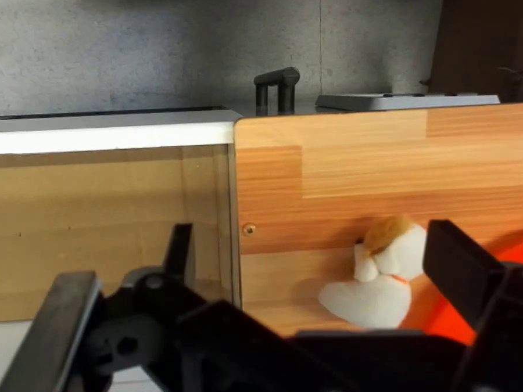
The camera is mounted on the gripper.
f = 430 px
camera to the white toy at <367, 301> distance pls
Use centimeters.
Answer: Roughly 23.7 cm.
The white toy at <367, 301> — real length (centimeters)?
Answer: Estimated 6.7 cm.
